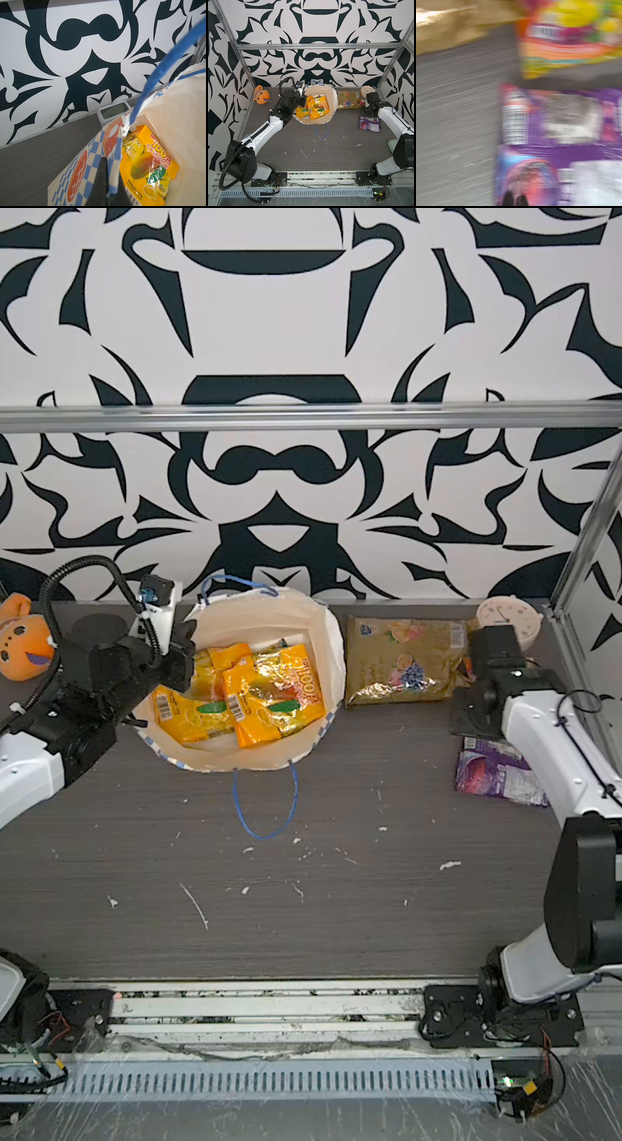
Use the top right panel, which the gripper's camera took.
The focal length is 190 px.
Of the point at (469, 125) and the point at (443, 29), the camera is farther from the point at (469, 125).
The distance between the lens and the point at (617, 129) is 195 mm.
The real-world distance between the point at (443, 29) and the point at (617, 129) is approximately 191 mm.
The depth gap between the point at (512, 155) and the farther point at (556, 82) is 34 mm.
